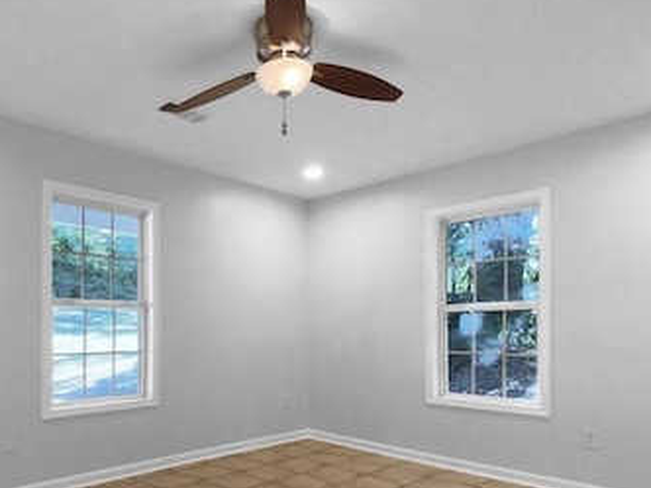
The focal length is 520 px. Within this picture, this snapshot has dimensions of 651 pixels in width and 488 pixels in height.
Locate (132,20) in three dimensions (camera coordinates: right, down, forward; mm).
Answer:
(-929, -1049, 2472)

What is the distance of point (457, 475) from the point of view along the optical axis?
14.0ft

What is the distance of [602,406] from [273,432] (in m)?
2.78

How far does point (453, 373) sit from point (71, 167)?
364 cm

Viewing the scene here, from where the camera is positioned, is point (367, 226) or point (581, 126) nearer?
point (581, 126)

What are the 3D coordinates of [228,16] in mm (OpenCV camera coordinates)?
(-472, -1038, 2497)

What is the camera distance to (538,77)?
11.1 feet

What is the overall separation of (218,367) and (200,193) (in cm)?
160

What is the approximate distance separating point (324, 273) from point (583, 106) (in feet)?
8.70

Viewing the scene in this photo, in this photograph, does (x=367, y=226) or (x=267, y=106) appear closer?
(x=267, y=106)

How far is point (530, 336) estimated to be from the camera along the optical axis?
4458 mm

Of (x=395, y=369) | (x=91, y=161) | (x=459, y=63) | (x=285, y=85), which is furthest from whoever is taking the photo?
(x=395, y=369)

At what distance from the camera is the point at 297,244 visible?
5.64 metres

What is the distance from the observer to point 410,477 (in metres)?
4.14

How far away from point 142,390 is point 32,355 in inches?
40.0

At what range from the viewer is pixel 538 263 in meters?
4.42

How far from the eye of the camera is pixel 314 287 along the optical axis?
5.63 m

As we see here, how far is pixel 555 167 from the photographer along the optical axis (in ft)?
14.3

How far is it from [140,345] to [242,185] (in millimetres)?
1865

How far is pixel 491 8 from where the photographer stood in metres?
2.67

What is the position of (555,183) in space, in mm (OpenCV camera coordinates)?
(1647, -416, 4342)

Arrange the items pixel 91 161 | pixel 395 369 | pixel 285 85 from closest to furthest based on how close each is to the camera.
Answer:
pixel 285 85
pixel 91 161
pixel 395 369

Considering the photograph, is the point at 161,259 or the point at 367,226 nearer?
the point at 161,259
